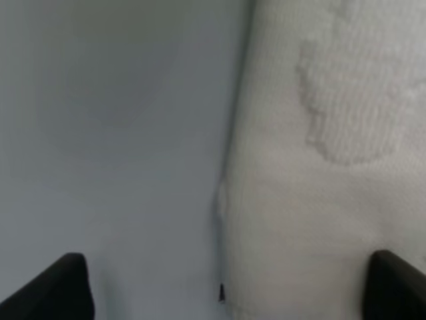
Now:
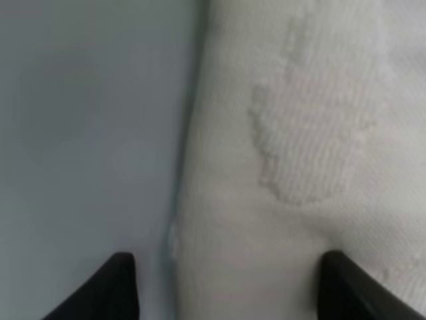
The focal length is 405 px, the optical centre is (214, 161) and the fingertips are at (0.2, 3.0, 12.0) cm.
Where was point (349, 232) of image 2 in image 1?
[399, 198]
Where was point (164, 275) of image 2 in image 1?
[211, 232]
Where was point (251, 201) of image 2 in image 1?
[298, 159]
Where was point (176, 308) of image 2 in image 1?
[221, 264]
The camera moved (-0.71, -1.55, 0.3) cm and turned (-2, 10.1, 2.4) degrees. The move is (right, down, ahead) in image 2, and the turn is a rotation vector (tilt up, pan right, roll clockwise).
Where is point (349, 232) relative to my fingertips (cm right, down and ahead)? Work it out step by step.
In image 1: (399, 198)
Lens distortion: small
Without the rotation = (399, 198) rotated by (2, -10.1, -2.4) degrees = (319, 176)
Disparity in y = 176 − 232 = -56 px
Pixels from centre = 176 − 161 = 15 px
Depth = (focal length × move down − pixels from centre × move ahead) ÷ disparity = (405 × (-1.55) − 15 × 0.3) ÷ (-56) = (-627.75 − 4.5) ÷ (-56) = -632.25 ÷ (-56) = 11.3 cm
Right of the camera = (x − centre x) × depth ÷ focal length = (349 − 214) × 11.3 ÷ 405 = 3.8 cm
Down from the camera = (y − centre y) × depth ÷ focal length = (232 − 161) × 11.3 ÷ 405 = 2.0 cm
Offset = (right, down, depth) − fingertips = (3.8, 2.0, 11.3) − (0.2, 3.0, 12.0) = (3.6, -1.0, -0.7) cm
Would closing now pinch that exact spot? maybe
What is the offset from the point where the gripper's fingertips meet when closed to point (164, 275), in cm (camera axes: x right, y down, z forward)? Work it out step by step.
In image 1: (211, 232)
Lens distortion: small
Without the rotation = (211, 232) rotated by (2, -10.1, -2.4) degrees = (142, 220)
Disparity in y = 220 − 275 = -55 px
Pixels from centre = 220 − 161 = 59 px
Depth = (focal length × move down − pixels from centre × move ahead) ÷ disparity = (405 × (-1.55) − 59 × 0.3) ÷ (-55) = (-627.75 − 17.7) ÷ (-55) = -645.45 ÷ (-55) = 11.7 cm
Right of the camera = (x − centre x) × depth ÷ focal length = (164 − 214) × 11.7 ÷ 405 = -1.4 cm
Down from the camera = (y − centre y) × depth ÷ focal length = (275 − 161) × 11.7 ÷ 405 = 3.3 cm
Offset = (right, down, depth) − fingertips = (-1.4, 3.3, 11.7) − (0.2, 3.0, 12.0) = (-1.6, 0.3, -0.3) cm
Would closing now pinch that exact spot? yes
